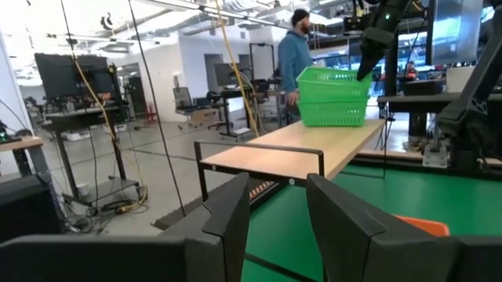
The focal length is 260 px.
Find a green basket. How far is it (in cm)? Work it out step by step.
Pixel: (326, 84)
Edges: (298, 84), (369, 84)
Size in pixels = 369 - 298 = 71 px
True size ≈ 14.7 cm
Depth = focal length · true size / size in pixels = 260 · 14.7 / 71 = 53.8 cm
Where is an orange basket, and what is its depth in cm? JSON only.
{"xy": [436, 226], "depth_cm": 31.9}
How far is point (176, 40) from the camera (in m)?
5.285
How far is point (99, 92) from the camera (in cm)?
248.3
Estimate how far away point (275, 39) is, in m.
5.198
